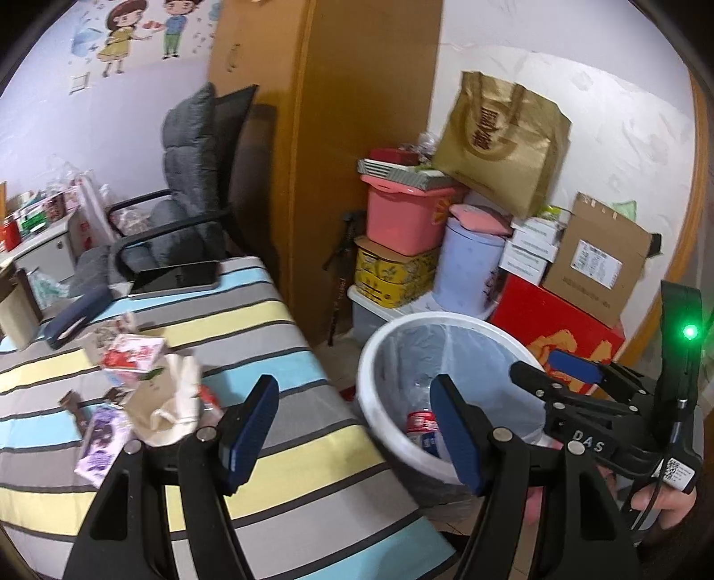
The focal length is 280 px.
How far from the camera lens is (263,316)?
1.095ft

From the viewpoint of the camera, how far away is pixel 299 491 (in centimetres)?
17.0

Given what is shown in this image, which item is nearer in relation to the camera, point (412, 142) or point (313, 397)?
point (313, 397)

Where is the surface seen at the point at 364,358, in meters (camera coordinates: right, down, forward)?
(0.012, 0.055, 0.289)

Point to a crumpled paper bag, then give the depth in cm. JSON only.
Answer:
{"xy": [170, 411], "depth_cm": 15.9}

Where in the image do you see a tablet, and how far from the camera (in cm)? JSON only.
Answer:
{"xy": [179, 275], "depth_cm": 37.6}

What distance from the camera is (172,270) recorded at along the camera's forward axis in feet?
1.261

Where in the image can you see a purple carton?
(101, 442)

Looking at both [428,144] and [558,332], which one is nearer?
[558,332]

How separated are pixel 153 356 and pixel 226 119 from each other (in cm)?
55.2

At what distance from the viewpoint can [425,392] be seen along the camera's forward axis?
0.428 m

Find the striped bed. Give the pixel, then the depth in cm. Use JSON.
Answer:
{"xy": [277, 330], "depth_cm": 31.5}

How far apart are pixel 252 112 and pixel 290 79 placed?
7.62 inches

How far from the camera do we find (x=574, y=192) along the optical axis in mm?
543

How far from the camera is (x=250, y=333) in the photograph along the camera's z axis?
30.5 cm

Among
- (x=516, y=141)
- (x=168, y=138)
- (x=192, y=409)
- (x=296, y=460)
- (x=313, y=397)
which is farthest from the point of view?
(x=168, y=138)

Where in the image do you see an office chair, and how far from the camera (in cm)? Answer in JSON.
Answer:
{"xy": [188, 188], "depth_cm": 49.8}

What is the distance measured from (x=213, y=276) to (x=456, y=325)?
0.372 meters

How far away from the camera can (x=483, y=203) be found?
2.545 ft

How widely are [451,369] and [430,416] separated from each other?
8.6cm

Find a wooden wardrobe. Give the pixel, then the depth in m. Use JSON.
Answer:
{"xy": [357, 112], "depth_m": 0.596}

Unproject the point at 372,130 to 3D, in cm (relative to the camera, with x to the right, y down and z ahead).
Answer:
(5.5, -49.9, 66.4)

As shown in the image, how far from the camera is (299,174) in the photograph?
1.977ft
